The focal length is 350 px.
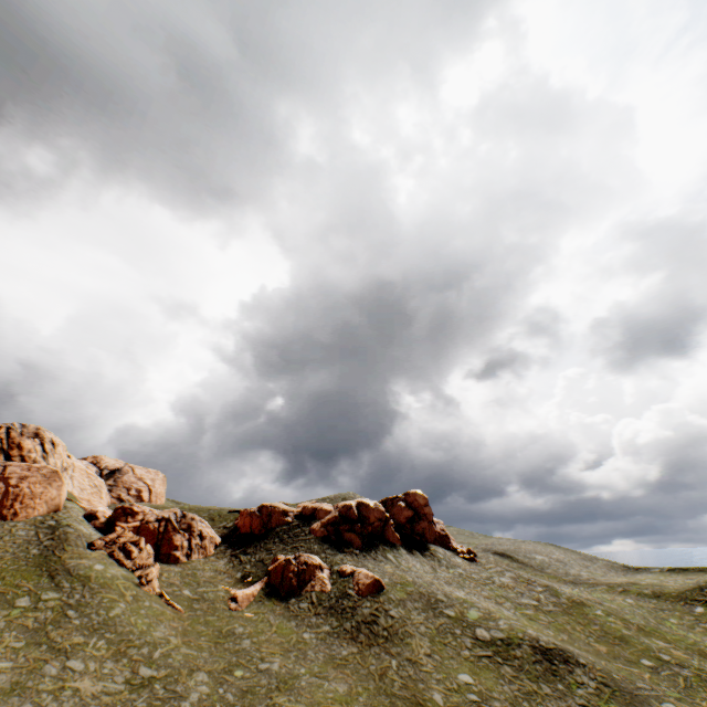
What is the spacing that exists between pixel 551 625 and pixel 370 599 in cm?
1885

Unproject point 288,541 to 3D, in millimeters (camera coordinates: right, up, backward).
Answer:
(-8032, -23410, -43938)

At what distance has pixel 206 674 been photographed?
76.7 feet

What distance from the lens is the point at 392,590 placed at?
34.8m

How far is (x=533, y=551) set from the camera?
233 feet

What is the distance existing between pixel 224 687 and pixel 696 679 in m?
37.2

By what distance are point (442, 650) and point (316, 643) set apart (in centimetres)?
1016

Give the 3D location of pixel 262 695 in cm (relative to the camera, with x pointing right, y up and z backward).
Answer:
(-575, -2157, -2230)

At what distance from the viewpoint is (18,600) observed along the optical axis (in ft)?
78.9

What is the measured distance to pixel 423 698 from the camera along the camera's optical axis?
23.7 meters

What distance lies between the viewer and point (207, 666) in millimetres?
24109

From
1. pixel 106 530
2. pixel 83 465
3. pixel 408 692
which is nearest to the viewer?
pixel 408 692

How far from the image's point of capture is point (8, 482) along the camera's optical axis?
1423 inches

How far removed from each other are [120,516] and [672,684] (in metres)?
54.2

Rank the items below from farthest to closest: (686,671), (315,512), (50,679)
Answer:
1. (315,512)
2. (686,671)
3. (50,679)

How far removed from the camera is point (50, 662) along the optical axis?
67.4 ft

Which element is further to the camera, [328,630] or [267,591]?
[267,591]

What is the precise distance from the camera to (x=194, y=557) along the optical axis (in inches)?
1624

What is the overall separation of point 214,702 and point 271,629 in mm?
8762

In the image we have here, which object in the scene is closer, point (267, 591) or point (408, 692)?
point (408, 692)

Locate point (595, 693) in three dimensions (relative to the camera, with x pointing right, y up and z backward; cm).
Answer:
(1777, -2489, -2591)

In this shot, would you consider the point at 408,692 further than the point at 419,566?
No

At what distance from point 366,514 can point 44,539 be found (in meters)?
33.2
